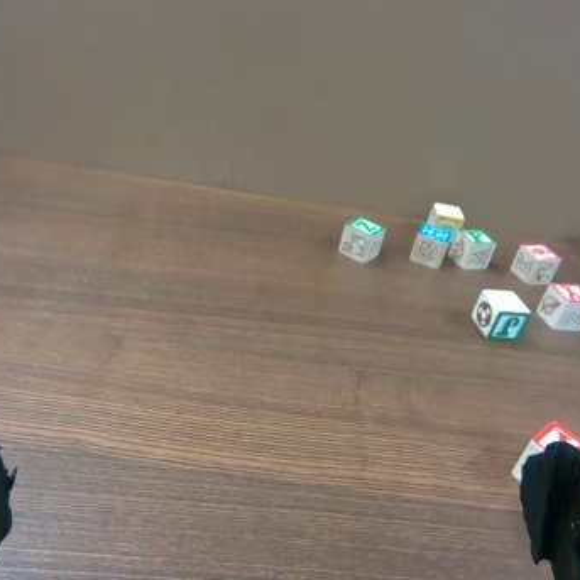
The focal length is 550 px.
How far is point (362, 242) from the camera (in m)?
0.520
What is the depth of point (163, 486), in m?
0.286
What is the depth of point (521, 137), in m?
0.585
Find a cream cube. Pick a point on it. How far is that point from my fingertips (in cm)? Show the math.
Where the fingertips would meet: at (271, 471), depth ≈ 9.5 cm
Cream cube: at (535, 266), depth ≈ 53.4 cm
Forward = object depth - fingertip depth = 53.4 - 9.5 = 43.9 cm
Right of the fingertips ≈ 25.2 cm
Down from the fingertips ≈ -4.4 cm
Total distance = √(forward² + right² + down²) = √(43.9² + 25.2² + (-4.4)²) = 50.8 cm
